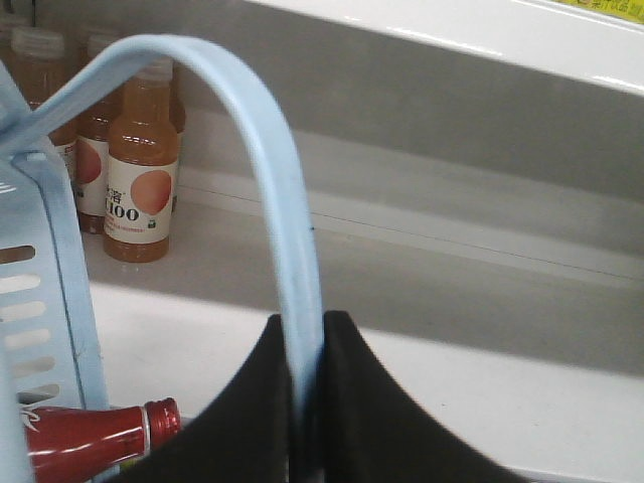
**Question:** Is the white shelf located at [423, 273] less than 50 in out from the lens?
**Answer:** Yep.

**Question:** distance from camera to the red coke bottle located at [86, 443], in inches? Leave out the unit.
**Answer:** 9.0

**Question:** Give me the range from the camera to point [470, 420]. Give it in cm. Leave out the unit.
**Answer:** 41.0

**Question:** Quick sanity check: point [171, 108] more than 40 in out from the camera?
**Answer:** Nope.

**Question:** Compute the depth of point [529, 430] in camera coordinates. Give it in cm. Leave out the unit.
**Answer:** 41.4

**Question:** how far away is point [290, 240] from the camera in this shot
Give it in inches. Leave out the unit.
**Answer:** 3.5

